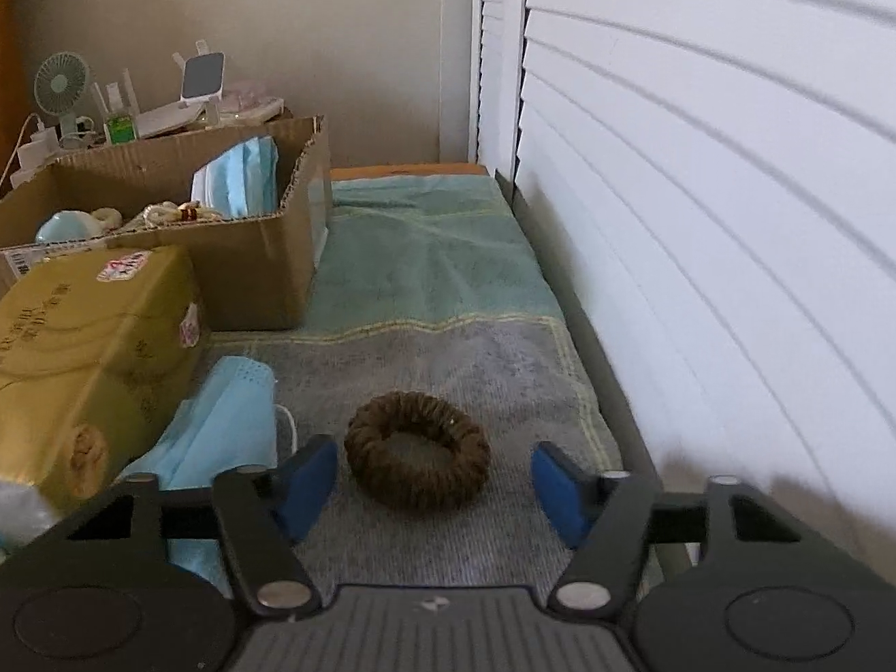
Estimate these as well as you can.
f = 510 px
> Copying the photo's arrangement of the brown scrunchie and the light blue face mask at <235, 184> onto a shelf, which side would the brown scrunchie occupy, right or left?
right
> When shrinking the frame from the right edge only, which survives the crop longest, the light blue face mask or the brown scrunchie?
the light blue face mask
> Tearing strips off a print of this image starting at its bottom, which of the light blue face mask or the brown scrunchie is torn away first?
the brown scrunchie
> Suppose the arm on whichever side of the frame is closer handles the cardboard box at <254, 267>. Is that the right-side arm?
no
